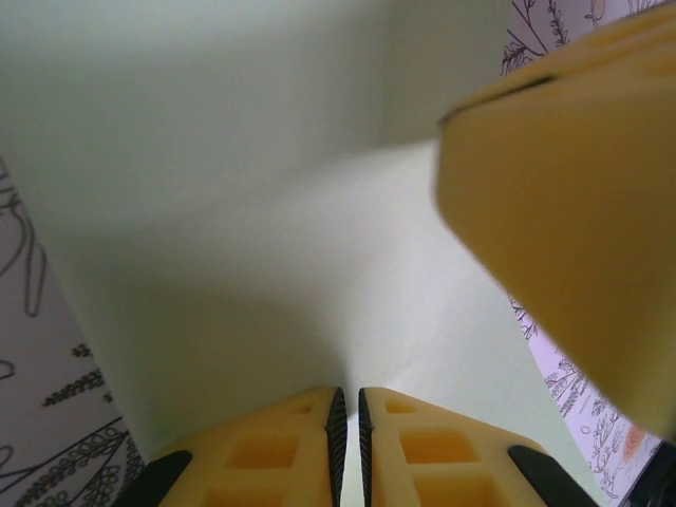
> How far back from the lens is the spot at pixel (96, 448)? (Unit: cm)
6.5 cm
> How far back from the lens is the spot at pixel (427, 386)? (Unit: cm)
11.5 cm
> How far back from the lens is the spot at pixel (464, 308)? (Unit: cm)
11.8 cm
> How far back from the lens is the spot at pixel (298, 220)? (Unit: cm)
8.0 cm
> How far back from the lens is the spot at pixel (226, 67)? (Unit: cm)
6.6 cm
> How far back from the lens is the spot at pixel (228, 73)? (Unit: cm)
6.6 cm
